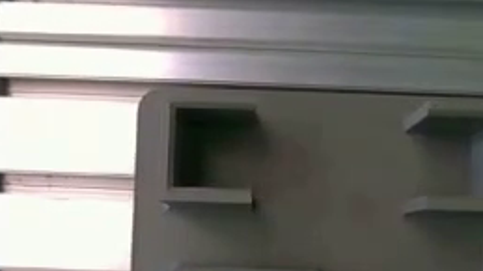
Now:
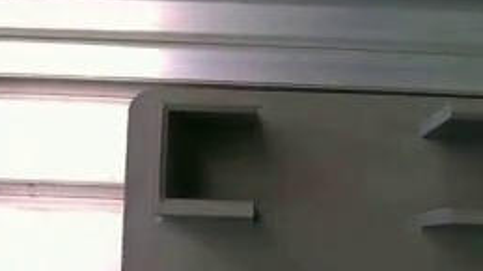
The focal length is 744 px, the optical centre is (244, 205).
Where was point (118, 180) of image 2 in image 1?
[128, 171]
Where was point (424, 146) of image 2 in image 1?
[407, 140]
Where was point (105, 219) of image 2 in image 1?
[116, 207]
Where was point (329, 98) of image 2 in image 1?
[321, 96]
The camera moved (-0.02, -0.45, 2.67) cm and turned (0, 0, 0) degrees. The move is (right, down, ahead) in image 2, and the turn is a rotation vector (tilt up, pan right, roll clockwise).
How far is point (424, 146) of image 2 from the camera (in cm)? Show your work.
Same point in image 1: (407, 140)
Lens distortion: small
With the camera's turn undone = (407, 140) rotated by (0, 0, 0) degrees = (407, 140)
Disparity in x = 407 - 424 = -17 px
Pixels from centre = 407 - 244 = 163 px
Depth = (focal length · move right - pixels from centre · move ahead) / disparity = (744 · (-0.02) - 163 · 2.67) / (-17) = (-14.88 - 435.21) / (-17) = -450.09 / (-17) = 26.5 cm
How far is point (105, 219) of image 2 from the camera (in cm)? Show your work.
Same point in image 1: (116, 207)
Lens distortion: small
With the camera's turn undone = (116, 207) rotated by (0, 0, 0) degrees = (116, 207)
Disparity in y = 207 - 219 = -12 px
Pixels from centre = 207 - 205 = 2 px
Depth = (focal length · move down - pixels from centre · move ahead) / disparity = (744 · (-0.45) - 2 · 2.67) / (-12) = (-334.8 - 5.34) / (-12) = -340.14 / (-12) = 28.3 cm
